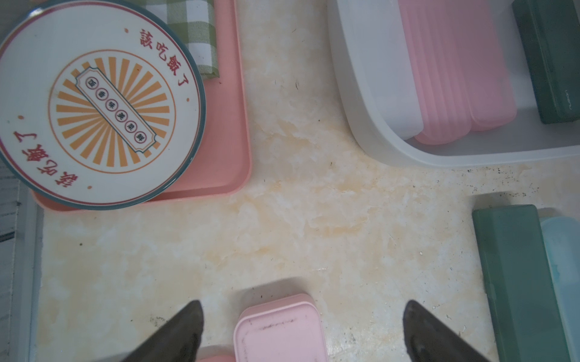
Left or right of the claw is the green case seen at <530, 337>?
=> That's right.
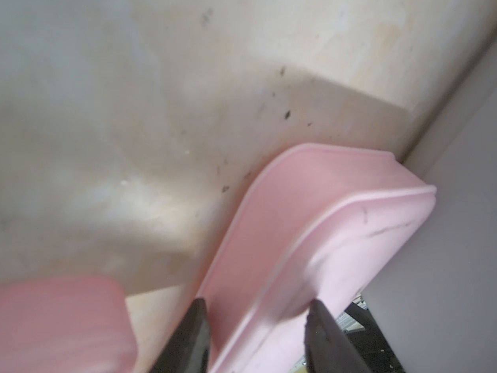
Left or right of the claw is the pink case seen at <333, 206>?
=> That's right.
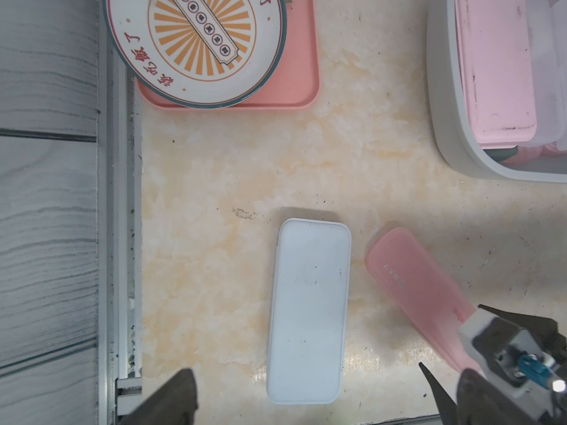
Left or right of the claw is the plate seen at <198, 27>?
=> That's left.
